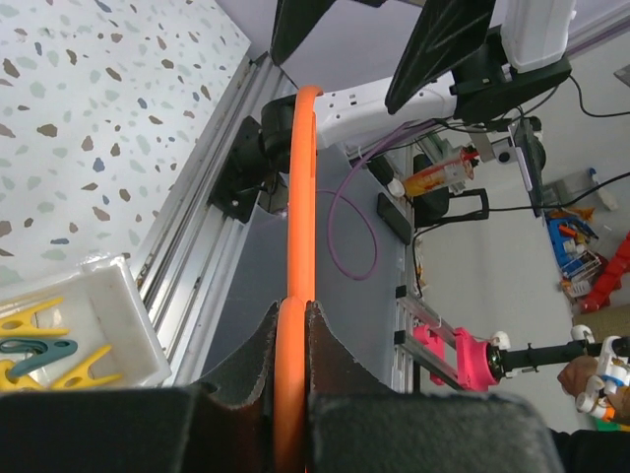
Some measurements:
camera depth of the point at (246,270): 0.56 m.
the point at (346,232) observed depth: 0.80 m.
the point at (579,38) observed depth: 0.71 m.
